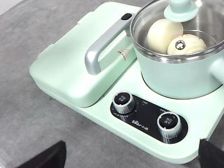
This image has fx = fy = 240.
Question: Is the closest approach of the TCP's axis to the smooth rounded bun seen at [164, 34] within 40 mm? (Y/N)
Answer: N

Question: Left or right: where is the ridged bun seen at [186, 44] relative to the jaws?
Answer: Right

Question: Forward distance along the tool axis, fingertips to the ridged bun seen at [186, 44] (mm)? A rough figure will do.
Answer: 247 mm

